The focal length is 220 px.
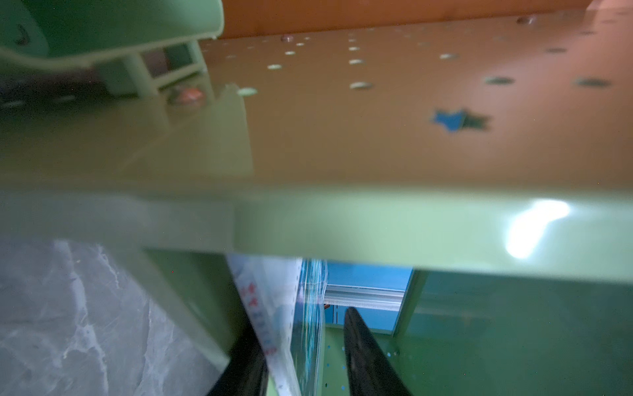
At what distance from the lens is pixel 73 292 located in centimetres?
13.5

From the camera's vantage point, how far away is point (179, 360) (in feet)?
0.736

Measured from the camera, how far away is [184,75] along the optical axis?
3.04 inches

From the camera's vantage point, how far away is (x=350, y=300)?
2.265 feet

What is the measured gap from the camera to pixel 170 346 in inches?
8.38

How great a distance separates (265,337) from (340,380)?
45.3 cm

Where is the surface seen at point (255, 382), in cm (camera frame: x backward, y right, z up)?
(-6.2, -1.5, -4.9)

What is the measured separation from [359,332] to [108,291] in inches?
6.98

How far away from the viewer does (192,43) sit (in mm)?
80

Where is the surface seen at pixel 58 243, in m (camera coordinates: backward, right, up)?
(-0.128, -0.144, -0.026)

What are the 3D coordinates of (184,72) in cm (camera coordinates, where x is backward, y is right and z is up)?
(-7.7, -4.3, 3.9)

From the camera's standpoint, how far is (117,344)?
0.531 ft

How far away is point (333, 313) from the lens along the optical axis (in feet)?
2.301

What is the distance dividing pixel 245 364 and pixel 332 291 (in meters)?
0.686

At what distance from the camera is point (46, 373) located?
0.404 feet
